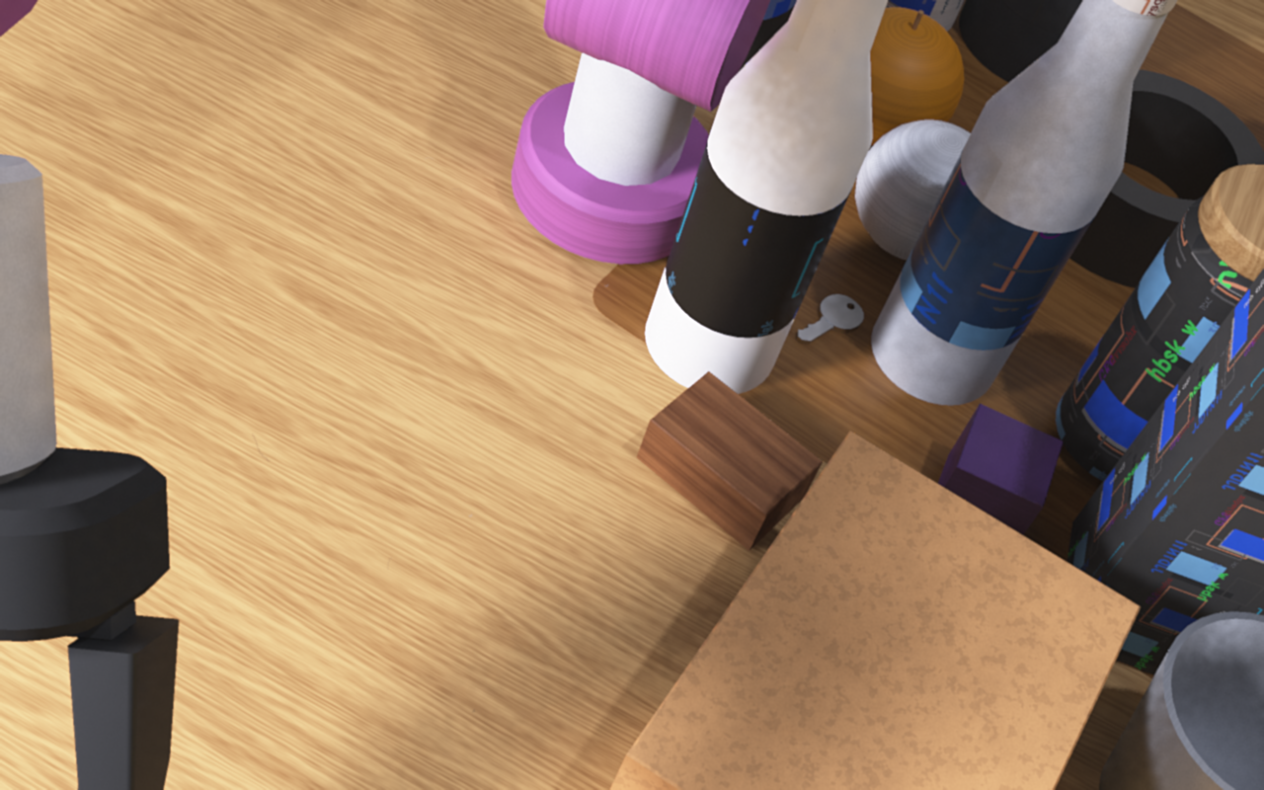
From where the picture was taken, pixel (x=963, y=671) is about 57.6 centimeters away.
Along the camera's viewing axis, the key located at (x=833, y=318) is 77.2 centimeters out.
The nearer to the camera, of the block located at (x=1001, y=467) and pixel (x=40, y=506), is pixel (x=40, y=506).
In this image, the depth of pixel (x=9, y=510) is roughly 35.3 centimeters.
